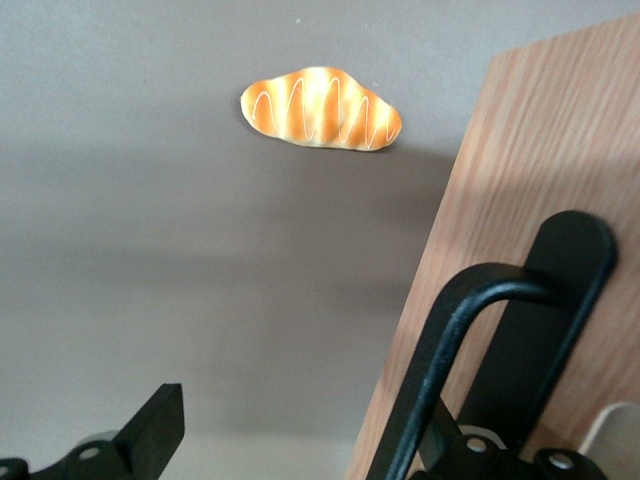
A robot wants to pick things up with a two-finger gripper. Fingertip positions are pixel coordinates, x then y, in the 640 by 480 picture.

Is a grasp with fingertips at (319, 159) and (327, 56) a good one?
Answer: Yes

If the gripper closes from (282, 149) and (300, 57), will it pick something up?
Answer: Yes

